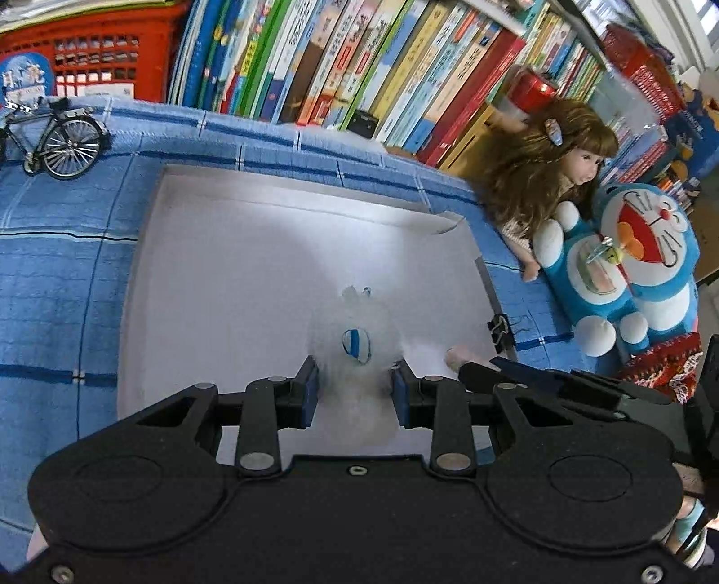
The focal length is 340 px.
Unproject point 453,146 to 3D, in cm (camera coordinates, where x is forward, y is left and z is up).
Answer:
(43.0, -13.4, 19.2)

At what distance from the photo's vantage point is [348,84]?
355 millimetres

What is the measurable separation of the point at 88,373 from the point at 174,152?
216 millimetres

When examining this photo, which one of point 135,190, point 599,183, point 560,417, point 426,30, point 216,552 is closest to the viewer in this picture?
point 216,552

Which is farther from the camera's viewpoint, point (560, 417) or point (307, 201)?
point (307, 201)

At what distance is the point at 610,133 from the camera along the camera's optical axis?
31.5 cm

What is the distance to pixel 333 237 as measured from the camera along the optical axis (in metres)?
0.292

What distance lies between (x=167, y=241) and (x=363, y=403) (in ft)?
0.612

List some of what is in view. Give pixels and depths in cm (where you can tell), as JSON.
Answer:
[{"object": "white tray", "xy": [216, 279], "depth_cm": 22.6}, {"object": "fluffy white toy", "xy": [355, 342]}]

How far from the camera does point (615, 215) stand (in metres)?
0.345

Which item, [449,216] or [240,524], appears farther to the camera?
[449,216]

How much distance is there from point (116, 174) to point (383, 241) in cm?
25.9

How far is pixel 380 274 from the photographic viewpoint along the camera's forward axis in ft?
0.962

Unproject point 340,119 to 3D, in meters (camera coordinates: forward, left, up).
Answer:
(0.401, 0.022, 0.213)

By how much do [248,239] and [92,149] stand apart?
0.188 meters

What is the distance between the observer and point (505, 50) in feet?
0.995

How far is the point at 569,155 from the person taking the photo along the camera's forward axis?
13.60 inches

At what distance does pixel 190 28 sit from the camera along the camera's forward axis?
22.1 centimetres
